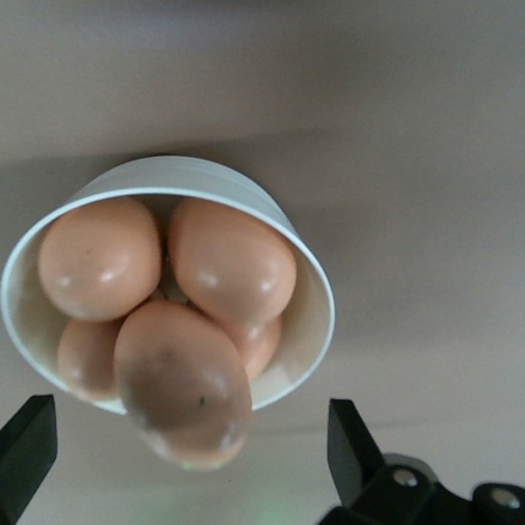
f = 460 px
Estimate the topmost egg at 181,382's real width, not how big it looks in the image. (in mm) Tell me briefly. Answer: 40 mm
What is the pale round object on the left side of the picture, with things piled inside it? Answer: A white cup or bowl
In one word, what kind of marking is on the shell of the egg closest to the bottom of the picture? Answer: Speck
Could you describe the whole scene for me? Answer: A white round container holds several brown eggs, with one at the front poking out over the rim. It sits against a plain greyish surface with soft shadows. Black gripper parts show at the bottom left and bottom right corners.
